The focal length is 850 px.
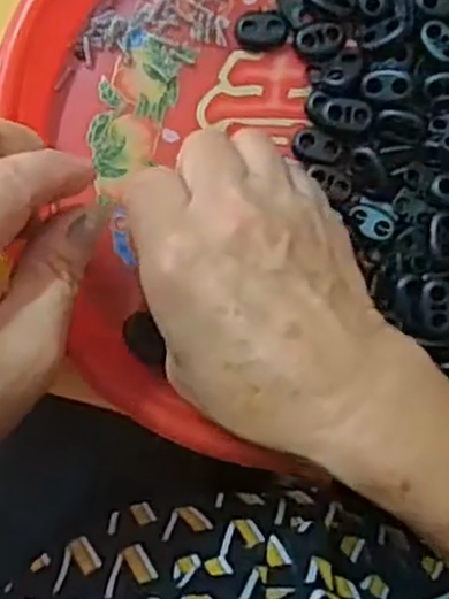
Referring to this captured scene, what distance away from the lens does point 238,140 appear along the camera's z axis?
307 millimetres

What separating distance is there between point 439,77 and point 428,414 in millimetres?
141

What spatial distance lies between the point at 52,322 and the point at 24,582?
7.04 inches

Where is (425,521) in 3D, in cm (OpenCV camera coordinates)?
(6.1, 6.7, 26.7)

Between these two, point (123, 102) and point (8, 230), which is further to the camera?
point (123, 102)

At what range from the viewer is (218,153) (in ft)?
0.985

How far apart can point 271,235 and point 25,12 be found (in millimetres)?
131

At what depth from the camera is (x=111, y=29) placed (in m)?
0.334

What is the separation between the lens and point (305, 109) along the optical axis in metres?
0.340

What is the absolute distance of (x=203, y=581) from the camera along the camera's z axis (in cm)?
34.0

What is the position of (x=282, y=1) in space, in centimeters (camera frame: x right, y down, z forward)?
(2.4, -12.2, 33.9)

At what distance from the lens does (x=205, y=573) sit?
1.137 ft

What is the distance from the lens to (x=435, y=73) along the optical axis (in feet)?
1.088

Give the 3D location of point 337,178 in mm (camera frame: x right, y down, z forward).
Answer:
(46, -49, 341)

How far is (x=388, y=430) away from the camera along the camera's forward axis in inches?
10.34

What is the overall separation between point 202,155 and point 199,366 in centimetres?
7.8

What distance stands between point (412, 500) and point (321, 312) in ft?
0.205

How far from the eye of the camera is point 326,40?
33.6cm

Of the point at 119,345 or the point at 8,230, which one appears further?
the point at 119,345

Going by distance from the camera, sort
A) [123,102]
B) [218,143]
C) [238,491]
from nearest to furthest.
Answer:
[218,143] < [123,102] < [238,491]

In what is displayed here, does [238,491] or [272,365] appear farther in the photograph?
[238,491]

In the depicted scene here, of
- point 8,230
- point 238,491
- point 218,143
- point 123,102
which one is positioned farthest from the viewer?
point 238,491

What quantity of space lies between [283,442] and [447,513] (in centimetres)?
5.3
